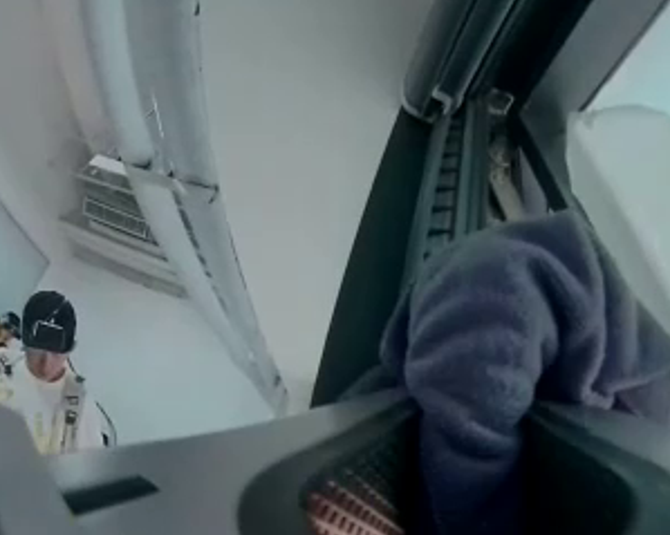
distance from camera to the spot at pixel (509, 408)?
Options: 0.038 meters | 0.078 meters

0.078 meters

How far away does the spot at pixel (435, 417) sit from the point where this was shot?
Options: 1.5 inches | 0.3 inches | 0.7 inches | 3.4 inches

3.4 inches

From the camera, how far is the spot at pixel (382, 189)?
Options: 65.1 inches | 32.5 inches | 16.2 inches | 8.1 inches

8.1 inches

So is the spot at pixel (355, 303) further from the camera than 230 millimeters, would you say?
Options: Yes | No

No

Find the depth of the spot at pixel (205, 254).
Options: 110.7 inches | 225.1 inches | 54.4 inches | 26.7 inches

54.4 inches

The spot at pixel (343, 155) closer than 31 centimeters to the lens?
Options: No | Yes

No

